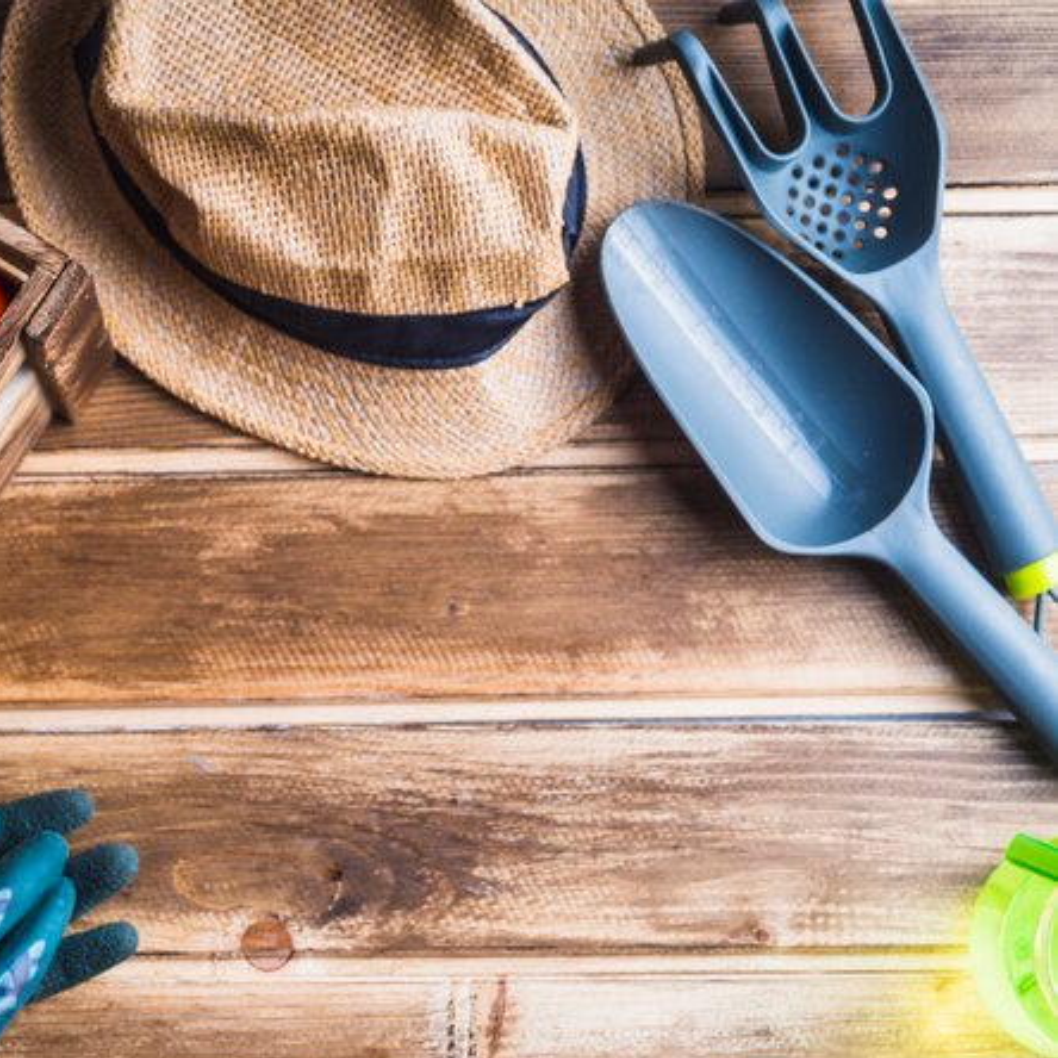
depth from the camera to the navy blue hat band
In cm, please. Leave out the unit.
82.9

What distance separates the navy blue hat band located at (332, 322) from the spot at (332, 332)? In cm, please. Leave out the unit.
0.8

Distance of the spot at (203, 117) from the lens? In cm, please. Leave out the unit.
78.4

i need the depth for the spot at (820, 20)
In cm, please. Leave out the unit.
89.3

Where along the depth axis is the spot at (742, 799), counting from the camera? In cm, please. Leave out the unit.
88.0

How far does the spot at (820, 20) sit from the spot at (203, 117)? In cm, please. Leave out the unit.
28.3

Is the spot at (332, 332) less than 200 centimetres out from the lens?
yes

